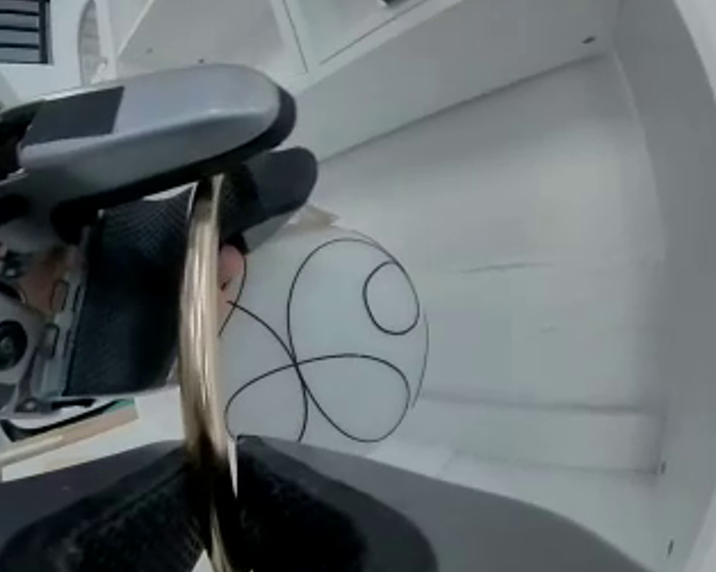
Question: For this image, is the camera closer to the spot at (445, 117) or not, when compared with the spot at (60, 390)?
Answer: nope

Question: For this image, is the camera closer to the spot at (279, 19) or not, when compared with the spot at (498, 420)?
Answer: yep

Question: For this image, is the camera closer to the spot at (384, 183) or not, when compared with the spot at (204, 176)?
Answer: nope

Question: How distant is the spot at (137, 320) from the spot at (204, 176)? [mm]
Answer: 71

